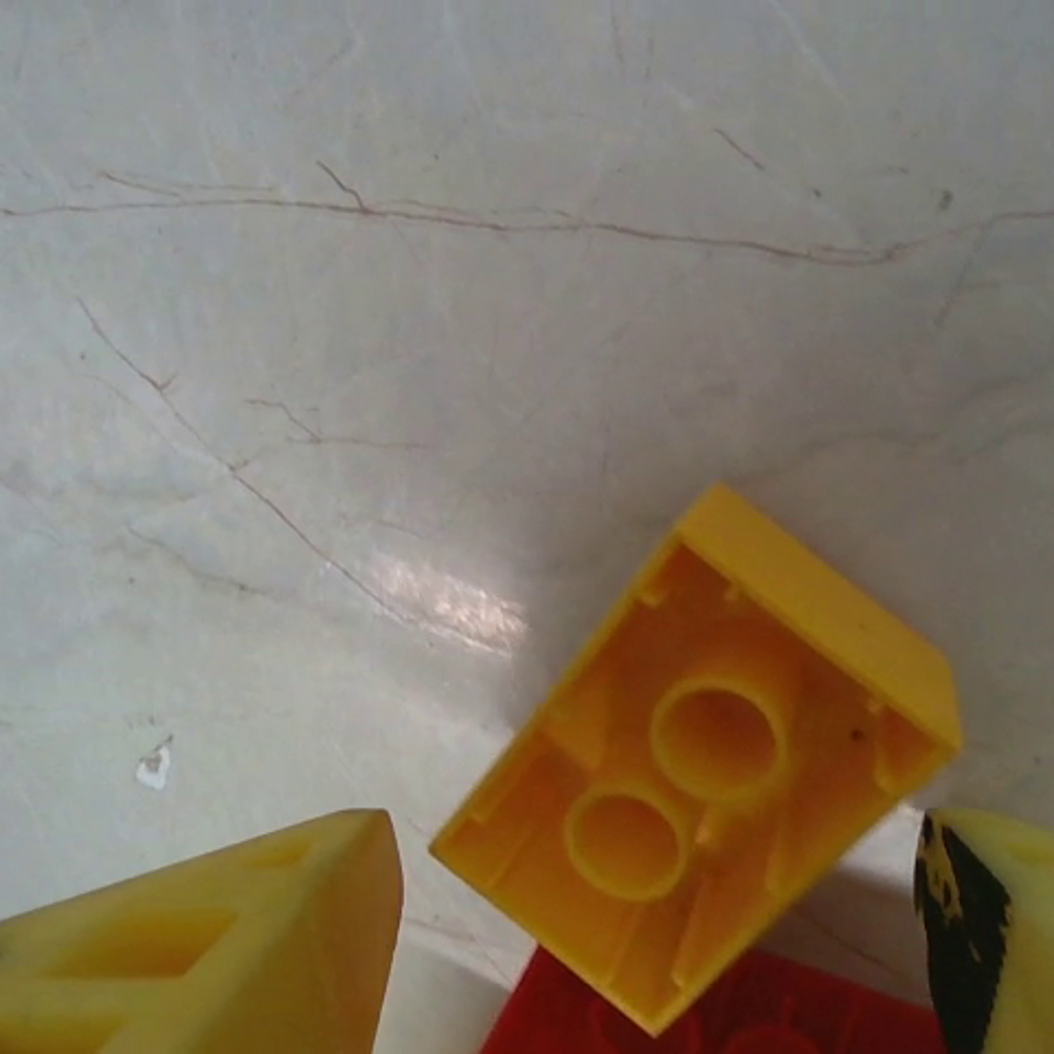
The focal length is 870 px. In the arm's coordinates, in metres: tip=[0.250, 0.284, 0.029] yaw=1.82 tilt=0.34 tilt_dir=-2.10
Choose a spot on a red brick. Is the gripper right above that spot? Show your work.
Red brick: pixel (719, 1015)
Spot straight below the gripper: (655, 855)
Gap right in the picture ≈ 0.005 m
Gap up in the picture ≈ -0.028 m
Picture right, in the arm's axes = (cos(yaw), sin(yaw)) = (cos(1.82), sin(1.82)) = (-0.247, 0.969)
Picture up, in the arm's axes = (-sin(yaw), cos(yaw)) = (-0.969, -0.247)
Move = gap right * picture right + gap up * picture up = 0.005 * (-0.247, 0.969) + (-0.028) * (-0.969, -0.247) = (0.026, 0.012) m
New position = tip + move = (0.250, 0.284) + (0.026, 0.012) = (0.276, 0.296) m
Distance to move = sqrt(0.026^2 + 0.012^2) = 0.029 m
Lined up (within 0.02 m)? 0.029 >= 0.02, so no
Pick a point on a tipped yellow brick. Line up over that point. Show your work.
Tipped yellow brick: pixel (694, 747)
Spot straight below the gripper: (655, 855)
Gap right in the picture ≈ 0.004 m
Gap up in the picture ≈ 0.013 m
Picture right, in the arm's axes = (cos(yaw), sin(yaw)) = (cos(1.82), sin(1.82)) = (-0.247, 0.969)
Picture up, in the arm's axes = (-sin(yaw), cos(yaw)) = (-0.969, -0.247)
Move = gap right * picture right + gap up * picture up = 0.004 * (-0.247, 0.969) + 0.013 * (-0.969, -0.247) = (-0.014, 0.001) m
New position = tip + move = (0.250, 0.284) + (-0.014, 0.001) = (0.236, 0.285) m
Distance to move = sqrt((-0.014)^2 + 0.001^2) = 0.014 m
Lined up before moving (within 0.02 m)? 0.014 < 0.02, so yes
